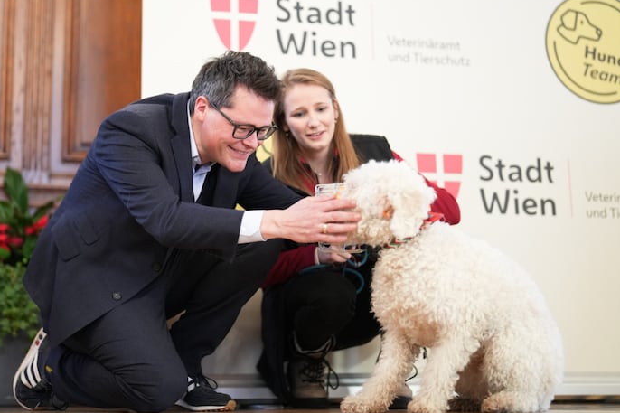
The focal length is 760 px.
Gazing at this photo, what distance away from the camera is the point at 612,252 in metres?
3.46

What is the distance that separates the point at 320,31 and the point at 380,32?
0.90 ft

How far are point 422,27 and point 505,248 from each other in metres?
1.04

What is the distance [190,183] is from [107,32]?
6.41 feet

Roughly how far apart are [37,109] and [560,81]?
2.54 m

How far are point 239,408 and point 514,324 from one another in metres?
1.11

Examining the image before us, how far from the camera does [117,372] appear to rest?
2268 mm

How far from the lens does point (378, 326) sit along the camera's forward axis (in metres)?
2.87

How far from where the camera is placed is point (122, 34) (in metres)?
3.94

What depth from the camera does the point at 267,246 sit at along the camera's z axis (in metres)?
2.60

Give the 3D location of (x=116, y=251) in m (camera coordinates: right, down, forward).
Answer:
(-0.59, 0.14, 2.31)

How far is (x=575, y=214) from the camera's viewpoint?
3.44m

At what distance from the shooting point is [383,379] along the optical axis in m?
2.25

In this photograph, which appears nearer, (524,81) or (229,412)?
(229,412)

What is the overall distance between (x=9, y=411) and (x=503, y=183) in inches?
86.1

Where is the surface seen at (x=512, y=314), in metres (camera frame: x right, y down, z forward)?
(0.59, 0.31, 2.21)

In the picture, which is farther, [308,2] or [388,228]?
[308,2]

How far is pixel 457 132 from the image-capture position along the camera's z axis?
339 centimetres

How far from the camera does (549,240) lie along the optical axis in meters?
3.39

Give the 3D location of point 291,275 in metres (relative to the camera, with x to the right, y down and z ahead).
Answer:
(-0.07, 0.25, 2.81)

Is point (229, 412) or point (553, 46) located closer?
point (229, 412)
